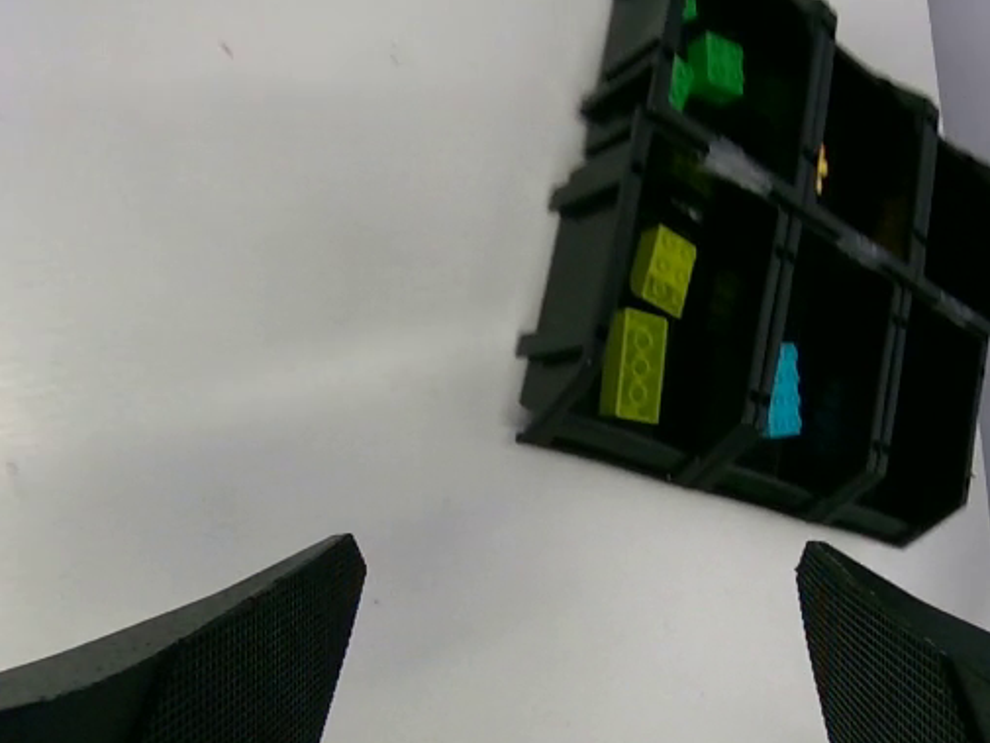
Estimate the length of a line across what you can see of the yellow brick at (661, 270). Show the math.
True size ~ 4.8 cm
Opposite edges: (654, 303), (672, 230)
Size in the image = sqrt((672 - 654)**2 + (303 - 230)**2) = 75 px
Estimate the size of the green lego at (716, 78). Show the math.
True size ~ 4.1 cm
Opposite edges: (716, 34), (716, 102)
Size in the image = 102 - 34 = 68 px
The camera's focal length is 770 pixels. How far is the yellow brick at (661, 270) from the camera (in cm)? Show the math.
Distance = focal length * true size / size in the image = 770 * 4.8 / 75 = 49.3 cm
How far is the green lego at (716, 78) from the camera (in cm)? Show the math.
Distance = focal length * true size / size in the image = 770 * 4.1 / 68 = 46.4 cm
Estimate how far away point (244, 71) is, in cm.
35.1
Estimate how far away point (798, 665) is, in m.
0.589
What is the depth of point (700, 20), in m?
0.497
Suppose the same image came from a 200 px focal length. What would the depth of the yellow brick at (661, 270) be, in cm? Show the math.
Distance = focal length * true size / size in the image = 200 * 4.8 / 75 = 12.8 cm
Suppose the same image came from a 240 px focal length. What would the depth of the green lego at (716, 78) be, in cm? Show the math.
Distance = focal length * true size / size in the image = 240 * 4.1 / 68 = 14.5 cm
